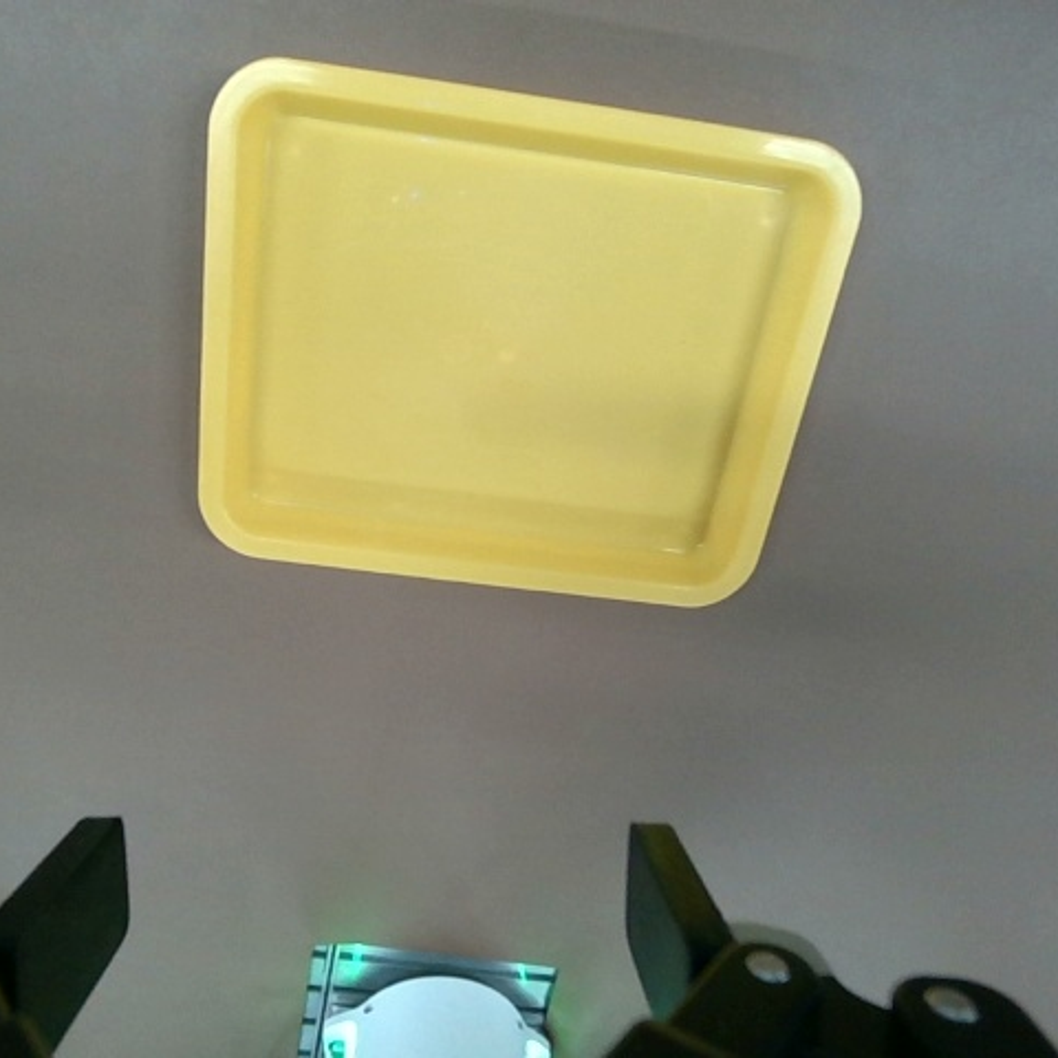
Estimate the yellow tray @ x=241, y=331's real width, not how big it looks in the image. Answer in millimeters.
About 333 mm.

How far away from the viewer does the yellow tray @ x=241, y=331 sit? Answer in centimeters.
About 46.6 cm.

